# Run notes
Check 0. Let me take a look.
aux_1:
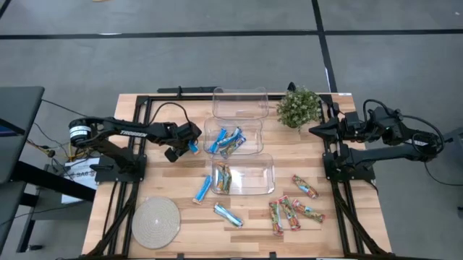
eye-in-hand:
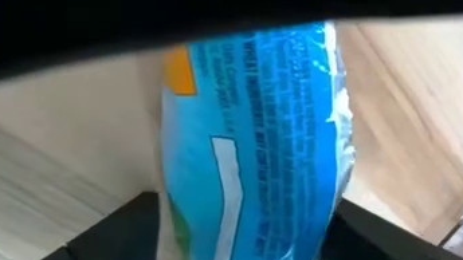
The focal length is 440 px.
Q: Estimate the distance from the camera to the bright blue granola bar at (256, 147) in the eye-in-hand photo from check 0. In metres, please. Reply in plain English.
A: The bright blue granola bar at (256, 147) in the eye-in-hand photo from check 0 appears at a camera distance of 0.078 m.
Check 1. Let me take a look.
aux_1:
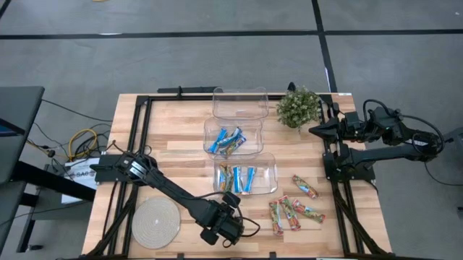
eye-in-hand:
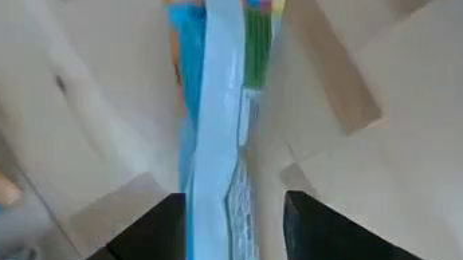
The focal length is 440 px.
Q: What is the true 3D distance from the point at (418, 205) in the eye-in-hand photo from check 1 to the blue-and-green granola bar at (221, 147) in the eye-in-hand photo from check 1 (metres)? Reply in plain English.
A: The distance from the point at (418, 205) in the eye-in-hand photo from check 1 to the blue-and-green granola bar at (221, 147) in the eye-in-hand photo from check 1 is 0.076 m.
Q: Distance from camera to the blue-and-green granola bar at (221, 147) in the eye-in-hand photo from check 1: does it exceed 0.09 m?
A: yes
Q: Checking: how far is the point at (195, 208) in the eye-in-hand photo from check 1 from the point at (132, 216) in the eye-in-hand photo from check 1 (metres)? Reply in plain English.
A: The distance from the point at (195, 208) in the eye-in-hand photo from check 1 to the point at (132, 216) in the eye-in-hand photo from check 1 is 0.041 m.
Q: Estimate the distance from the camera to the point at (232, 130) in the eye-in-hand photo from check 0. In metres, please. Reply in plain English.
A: The distance between the lens and the point at (232, 130) in the eye-in-hand photo from check 0 is 0.077 m.
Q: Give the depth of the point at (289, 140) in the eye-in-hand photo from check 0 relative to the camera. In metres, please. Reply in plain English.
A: The point at (289, 140) in the eye-in-hand photo from check 0 appears at a camera distance of 0.077 m.
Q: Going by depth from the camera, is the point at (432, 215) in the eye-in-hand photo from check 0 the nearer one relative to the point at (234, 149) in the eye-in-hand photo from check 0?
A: no
